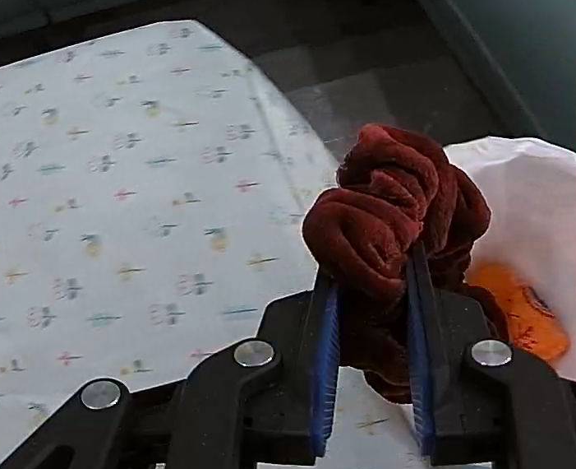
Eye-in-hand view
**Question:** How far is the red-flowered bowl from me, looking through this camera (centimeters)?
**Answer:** No red-flowered bowl visible

**Question:** Find the crumpled maroon velvet cloth. Give the pixel, then the depth in centimeters.
**Answer:** <394, 215>, 10.9 cm

